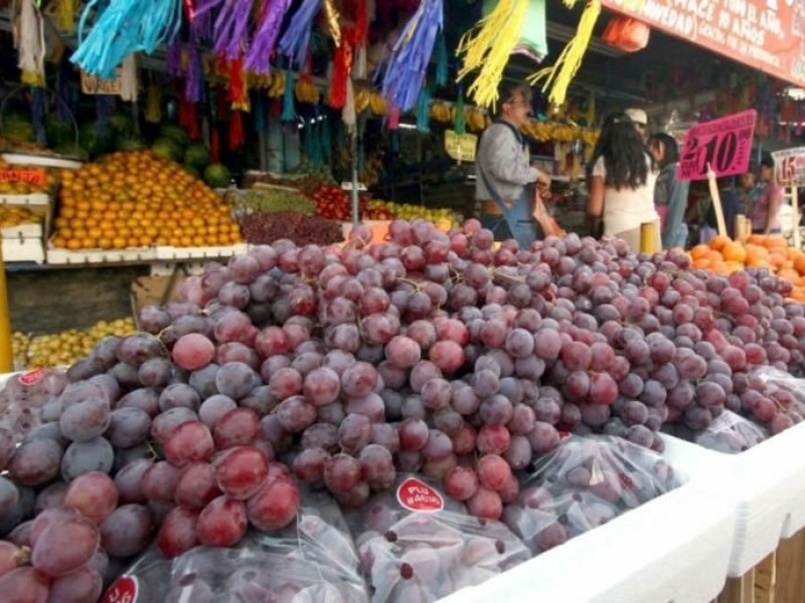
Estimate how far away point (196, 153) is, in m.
4.676
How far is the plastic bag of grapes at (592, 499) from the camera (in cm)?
88.2
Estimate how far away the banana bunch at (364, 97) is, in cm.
403.9
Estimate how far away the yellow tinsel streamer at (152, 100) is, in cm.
440.2
